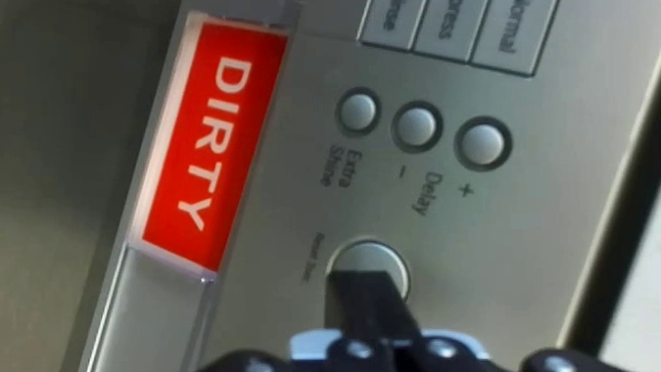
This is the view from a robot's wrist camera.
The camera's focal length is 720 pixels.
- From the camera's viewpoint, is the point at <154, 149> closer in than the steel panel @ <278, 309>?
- no
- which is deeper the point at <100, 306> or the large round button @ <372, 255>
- the point at <100, 306>
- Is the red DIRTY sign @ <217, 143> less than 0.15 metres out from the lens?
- no
